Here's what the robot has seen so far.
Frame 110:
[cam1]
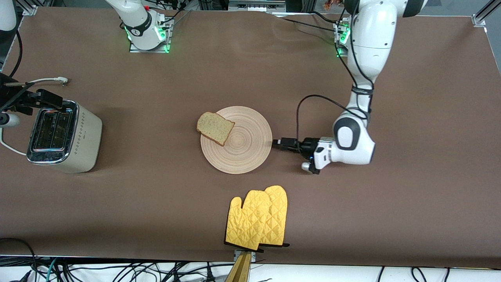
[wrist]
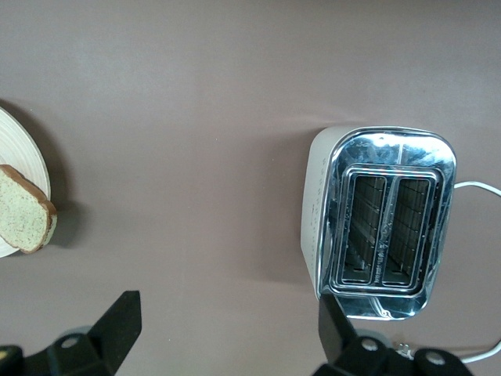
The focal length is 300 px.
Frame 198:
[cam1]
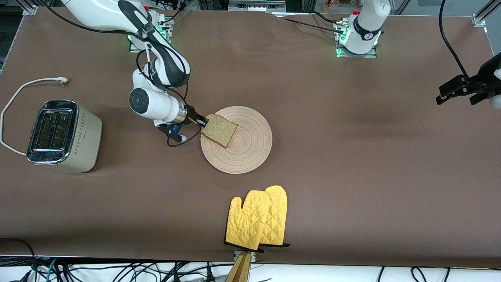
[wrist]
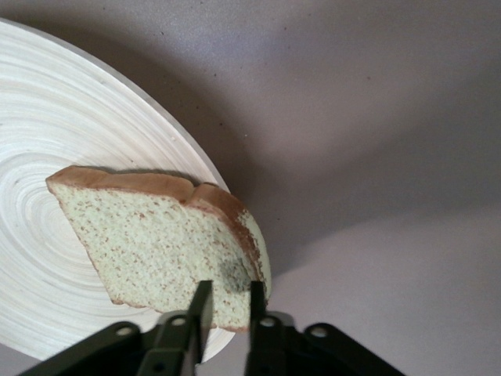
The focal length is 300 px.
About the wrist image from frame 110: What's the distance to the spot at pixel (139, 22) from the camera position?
49.0 centimetres
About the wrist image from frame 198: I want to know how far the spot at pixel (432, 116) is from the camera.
16.8 centimetres
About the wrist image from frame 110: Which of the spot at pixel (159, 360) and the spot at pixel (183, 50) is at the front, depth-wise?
The spot at pixel (183, 50)
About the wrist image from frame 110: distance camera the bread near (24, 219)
51.2 centimetres
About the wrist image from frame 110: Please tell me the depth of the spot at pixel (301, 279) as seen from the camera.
58.1 centimetres
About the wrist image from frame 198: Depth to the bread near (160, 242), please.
17.7 centimetres
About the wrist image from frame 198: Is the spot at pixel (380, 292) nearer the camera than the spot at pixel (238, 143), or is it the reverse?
The spot at pixel (238, 143)
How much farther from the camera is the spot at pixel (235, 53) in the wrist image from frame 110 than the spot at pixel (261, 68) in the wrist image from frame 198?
32.7 centimetres
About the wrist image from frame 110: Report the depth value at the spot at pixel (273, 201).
54.9 centimetres
